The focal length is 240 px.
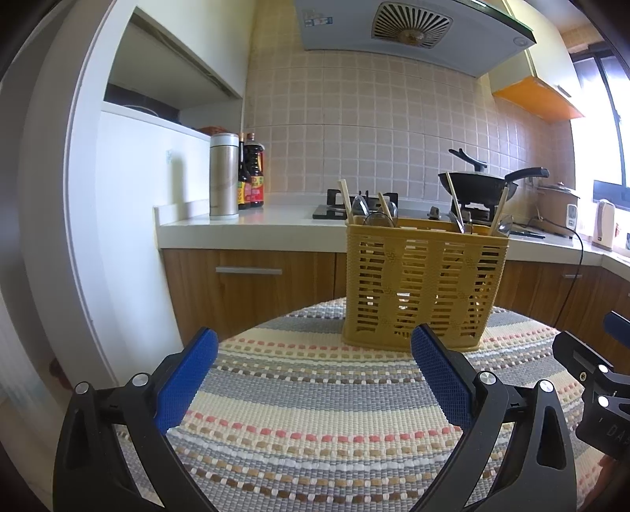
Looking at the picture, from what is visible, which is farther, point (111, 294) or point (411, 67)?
point (411, 67)

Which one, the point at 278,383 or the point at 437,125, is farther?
the point at 437,125

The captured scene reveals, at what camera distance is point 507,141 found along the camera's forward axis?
84.9cm

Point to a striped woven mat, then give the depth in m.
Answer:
[315,414], 0.185 m

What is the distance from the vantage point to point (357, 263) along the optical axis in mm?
250

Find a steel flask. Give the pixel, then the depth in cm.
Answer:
(223, 175), 49.5 cm

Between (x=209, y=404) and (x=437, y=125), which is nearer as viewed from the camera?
(x=209, y=404)

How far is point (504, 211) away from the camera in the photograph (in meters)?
0.96

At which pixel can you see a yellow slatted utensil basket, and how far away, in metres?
(423, 284), 0.234 metres

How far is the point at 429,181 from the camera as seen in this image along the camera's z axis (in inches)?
37.79

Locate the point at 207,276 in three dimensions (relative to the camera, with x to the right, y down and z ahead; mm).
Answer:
(-235, 34, 496)

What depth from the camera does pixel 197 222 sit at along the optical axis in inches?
19.34

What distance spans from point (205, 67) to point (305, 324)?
0.83 m

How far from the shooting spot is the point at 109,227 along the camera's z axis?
315mm

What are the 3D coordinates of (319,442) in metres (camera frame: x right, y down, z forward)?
(0.004, 0.146, 0.156)

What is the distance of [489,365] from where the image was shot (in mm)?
213

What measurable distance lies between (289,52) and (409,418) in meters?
1.30

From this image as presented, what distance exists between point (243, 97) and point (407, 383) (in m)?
1.16

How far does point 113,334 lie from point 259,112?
1.00 metres

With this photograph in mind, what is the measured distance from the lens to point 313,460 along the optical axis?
0.14 metres
